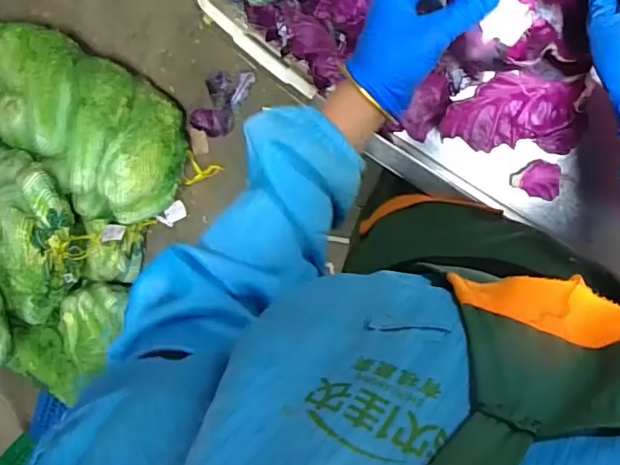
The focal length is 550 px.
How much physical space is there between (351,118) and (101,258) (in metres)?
1.24

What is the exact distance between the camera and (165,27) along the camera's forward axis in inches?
53.88

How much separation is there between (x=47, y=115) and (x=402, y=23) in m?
1.11

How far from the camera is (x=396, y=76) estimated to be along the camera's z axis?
36.3 cm

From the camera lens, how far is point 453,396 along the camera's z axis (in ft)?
0.63

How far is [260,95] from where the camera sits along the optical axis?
4.278 feet

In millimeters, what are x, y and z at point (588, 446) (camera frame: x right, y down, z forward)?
(97, 87, 177)

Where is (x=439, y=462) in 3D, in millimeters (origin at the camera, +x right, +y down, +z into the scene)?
(39, 81, 174)

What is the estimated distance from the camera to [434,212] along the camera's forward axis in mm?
472

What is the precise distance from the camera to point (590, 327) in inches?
8.93

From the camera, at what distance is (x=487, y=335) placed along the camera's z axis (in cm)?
21.4

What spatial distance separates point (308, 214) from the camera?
15.10 inches

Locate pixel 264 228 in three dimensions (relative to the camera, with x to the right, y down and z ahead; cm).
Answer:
(-3.1, -0.2, 37.4)

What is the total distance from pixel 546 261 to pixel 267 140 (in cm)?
22.6

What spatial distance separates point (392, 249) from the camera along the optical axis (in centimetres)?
44.6
